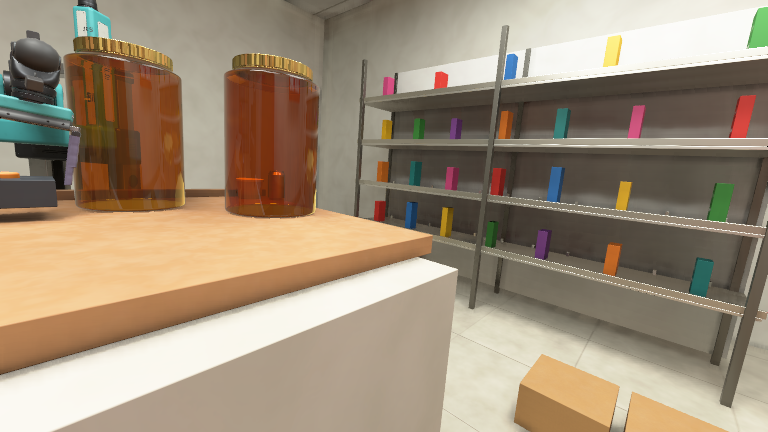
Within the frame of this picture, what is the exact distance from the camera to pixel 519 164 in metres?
2.483

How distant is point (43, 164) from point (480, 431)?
2289 mm

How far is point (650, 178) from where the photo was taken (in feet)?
6.436

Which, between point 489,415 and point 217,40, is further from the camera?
point 217,40

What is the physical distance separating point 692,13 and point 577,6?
75.8 cm

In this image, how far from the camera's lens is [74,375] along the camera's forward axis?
0.306 metres

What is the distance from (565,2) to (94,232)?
3440 millimetres

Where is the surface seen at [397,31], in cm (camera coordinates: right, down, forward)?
(16.5, -225.2, 383.1)

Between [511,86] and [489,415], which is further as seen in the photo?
[511,86]

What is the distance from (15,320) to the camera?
0.304m

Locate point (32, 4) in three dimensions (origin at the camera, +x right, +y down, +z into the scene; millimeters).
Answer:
(-2973, -1789, 2655)

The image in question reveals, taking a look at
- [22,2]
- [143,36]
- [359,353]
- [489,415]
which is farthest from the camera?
[143,36]

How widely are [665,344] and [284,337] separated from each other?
8.550 ft

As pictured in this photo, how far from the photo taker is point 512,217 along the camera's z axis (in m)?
2.549

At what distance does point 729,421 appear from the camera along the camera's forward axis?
1382 millimetres

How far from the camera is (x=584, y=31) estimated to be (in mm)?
2567

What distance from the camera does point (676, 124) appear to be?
1866 mm

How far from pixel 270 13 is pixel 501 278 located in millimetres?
4298

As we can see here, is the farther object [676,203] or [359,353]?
[676,203]

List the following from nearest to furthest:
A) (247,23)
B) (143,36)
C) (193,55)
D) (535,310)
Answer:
(535,310), (143,36), (193,55), (247,23)

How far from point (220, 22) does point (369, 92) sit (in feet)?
6.284

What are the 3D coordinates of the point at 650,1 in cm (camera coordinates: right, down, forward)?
(194.2, -156.3, 228.7)

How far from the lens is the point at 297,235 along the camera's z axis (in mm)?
726
